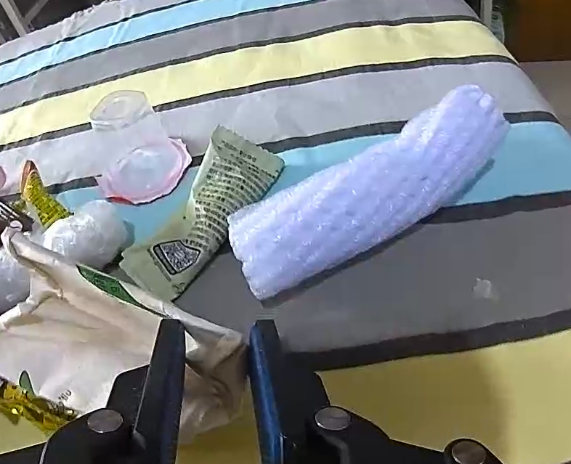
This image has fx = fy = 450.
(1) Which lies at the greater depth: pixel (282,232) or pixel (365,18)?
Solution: Pixel (365,18) sits farther back.
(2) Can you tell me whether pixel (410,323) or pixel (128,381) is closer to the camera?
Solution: Pixel (128,381) sits closer.
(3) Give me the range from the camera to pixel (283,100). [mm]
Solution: Roughly 228 mm from the viewpoint.
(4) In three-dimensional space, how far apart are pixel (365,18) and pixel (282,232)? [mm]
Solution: Looks like 199 mm.
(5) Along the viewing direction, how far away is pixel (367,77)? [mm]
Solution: I'd say 228 mm.
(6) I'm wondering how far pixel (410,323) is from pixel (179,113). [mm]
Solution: Best guess: 168 mm.
